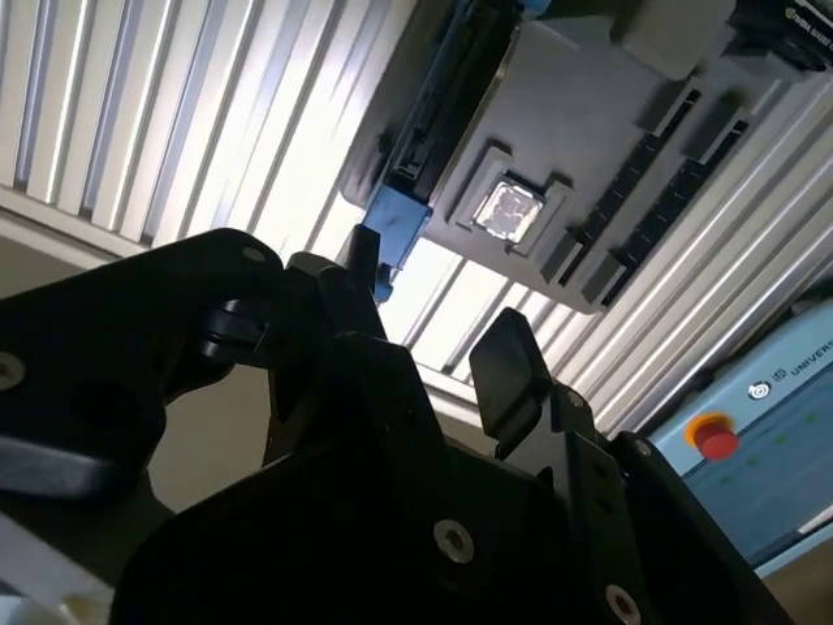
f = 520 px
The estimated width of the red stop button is 27 mm.
